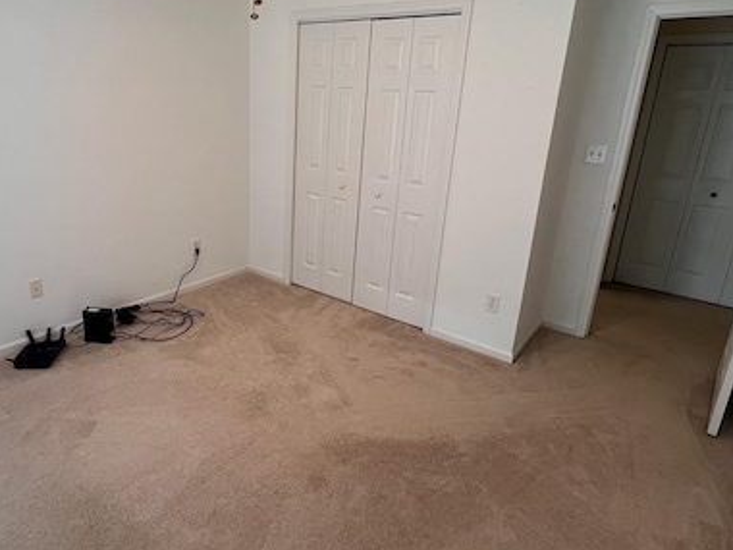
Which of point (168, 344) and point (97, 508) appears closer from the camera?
point (97, 508)

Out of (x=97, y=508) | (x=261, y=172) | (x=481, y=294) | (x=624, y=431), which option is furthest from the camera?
(x=261, y=172)

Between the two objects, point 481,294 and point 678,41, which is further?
point 678,41

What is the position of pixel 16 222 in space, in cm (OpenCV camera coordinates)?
(-194, -29, 240)

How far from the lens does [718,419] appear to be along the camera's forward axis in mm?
2495

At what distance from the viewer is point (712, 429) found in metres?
2.53

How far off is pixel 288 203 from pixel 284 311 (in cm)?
86

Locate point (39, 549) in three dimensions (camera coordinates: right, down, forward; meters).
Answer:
(-1.11, 0.92, 1.54)

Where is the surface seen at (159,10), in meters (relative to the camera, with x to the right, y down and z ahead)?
(-1.30, -1.65, 2.74)

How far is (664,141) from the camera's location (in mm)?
4160

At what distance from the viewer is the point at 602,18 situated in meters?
2.83

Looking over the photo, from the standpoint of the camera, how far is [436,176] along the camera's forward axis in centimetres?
301

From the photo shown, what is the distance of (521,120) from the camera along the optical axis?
2644mm

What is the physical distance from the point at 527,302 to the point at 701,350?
1262 millimetres

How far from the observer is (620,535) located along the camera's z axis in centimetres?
192

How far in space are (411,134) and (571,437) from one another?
6.11 feet

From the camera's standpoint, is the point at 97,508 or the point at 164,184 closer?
the point at 97,508

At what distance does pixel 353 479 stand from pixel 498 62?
7.25 ft

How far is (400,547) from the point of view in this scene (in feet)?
5.77

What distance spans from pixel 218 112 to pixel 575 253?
2632 millimetres

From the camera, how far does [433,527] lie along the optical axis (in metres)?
1.85

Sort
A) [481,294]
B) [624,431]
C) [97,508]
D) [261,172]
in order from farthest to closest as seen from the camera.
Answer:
[261,172]
[481,294]
[624,431]
[97,508]

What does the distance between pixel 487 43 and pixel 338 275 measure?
1.83 m
